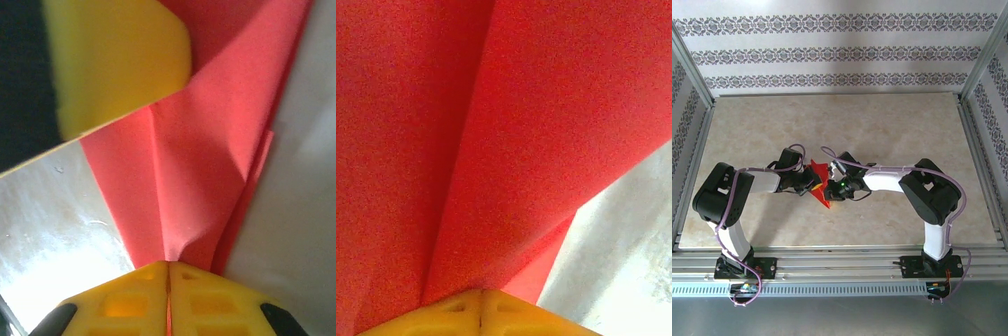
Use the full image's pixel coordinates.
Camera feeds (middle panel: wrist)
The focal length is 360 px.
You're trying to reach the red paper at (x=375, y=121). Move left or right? Left
